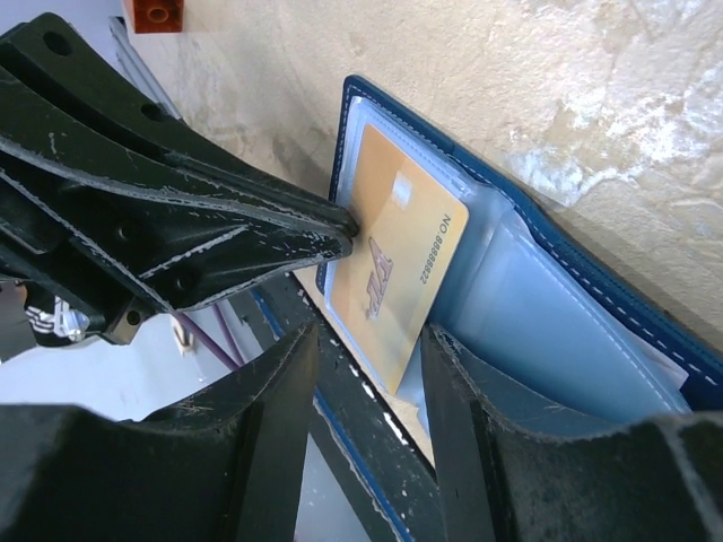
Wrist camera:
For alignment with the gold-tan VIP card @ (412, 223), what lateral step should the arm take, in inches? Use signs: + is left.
-0.6
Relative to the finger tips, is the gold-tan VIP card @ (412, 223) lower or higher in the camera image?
higher
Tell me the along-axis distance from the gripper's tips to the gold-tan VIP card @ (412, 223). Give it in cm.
1.7
